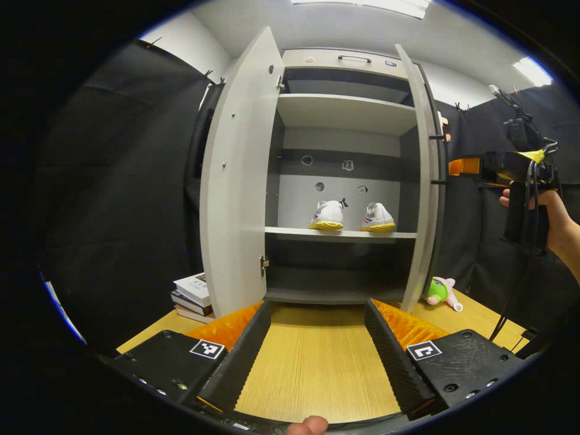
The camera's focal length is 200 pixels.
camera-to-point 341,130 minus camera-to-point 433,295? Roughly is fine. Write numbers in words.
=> seven inches
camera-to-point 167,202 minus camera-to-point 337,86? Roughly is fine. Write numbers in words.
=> nine inches
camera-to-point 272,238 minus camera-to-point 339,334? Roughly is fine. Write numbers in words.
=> eight inches
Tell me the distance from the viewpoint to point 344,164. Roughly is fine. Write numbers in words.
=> twenty-seven inches
